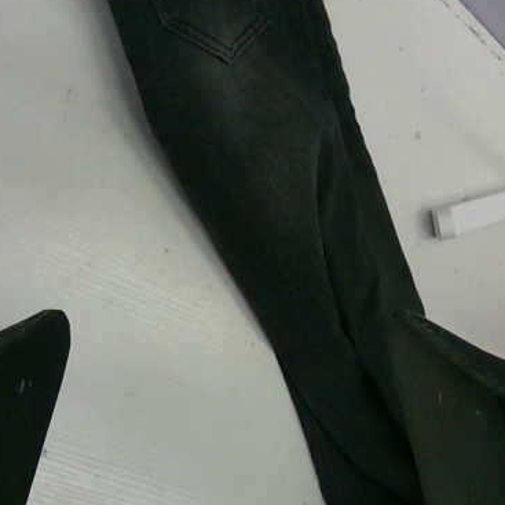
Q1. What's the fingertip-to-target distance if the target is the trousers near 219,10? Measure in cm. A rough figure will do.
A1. 30 cm

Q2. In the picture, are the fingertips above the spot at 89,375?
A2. yes

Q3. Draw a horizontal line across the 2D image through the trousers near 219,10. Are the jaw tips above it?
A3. no

